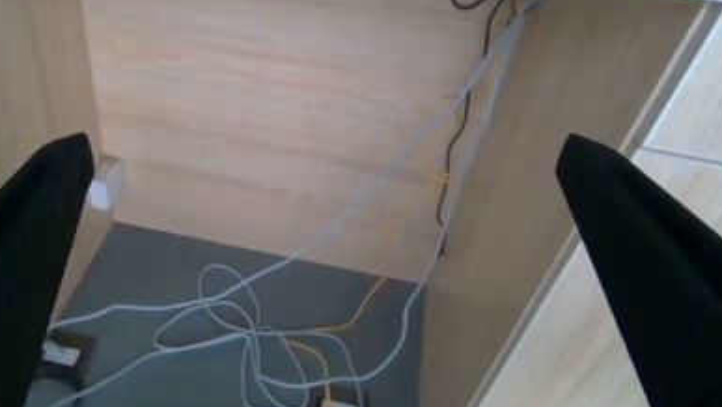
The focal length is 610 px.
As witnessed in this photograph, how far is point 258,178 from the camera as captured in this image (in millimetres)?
1295

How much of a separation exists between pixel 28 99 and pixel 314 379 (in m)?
0.756

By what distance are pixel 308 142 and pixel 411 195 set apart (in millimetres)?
233

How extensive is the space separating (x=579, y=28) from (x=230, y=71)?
615 mm

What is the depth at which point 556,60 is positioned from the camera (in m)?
0.806

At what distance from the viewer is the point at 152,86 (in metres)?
1.151

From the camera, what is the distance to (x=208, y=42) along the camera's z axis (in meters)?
1.075

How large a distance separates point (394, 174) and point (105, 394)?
715 mm

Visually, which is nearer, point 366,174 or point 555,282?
point 555,282

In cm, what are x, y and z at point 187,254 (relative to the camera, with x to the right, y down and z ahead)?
(-39.9, 11.9, 140.6)

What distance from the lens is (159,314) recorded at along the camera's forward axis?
4.289ft

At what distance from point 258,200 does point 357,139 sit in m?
0.285

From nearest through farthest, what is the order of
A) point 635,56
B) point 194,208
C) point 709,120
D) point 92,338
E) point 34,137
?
point 709,120 < point 635,56 < point 34,137 < point 92,338 < point 194,208

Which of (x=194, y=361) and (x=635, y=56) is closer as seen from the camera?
(x=635, y=56)

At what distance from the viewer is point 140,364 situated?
123.7cm

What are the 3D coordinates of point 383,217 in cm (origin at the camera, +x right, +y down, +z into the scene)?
(4.4, 2.9, 132.9)

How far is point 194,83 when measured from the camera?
1137mm

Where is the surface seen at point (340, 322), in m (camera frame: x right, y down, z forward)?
(-0.047, 0.253, 1.353)

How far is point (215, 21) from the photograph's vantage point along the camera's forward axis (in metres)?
1.047

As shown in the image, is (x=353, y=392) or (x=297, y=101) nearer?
(x=297, y=101)

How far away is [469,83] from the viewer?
3.557 feet

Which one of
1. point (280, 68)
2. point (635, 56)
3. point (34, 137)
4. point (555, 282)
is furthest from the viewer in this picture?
point (280, 68)

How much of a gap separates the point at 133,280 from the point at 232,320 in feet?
0.796
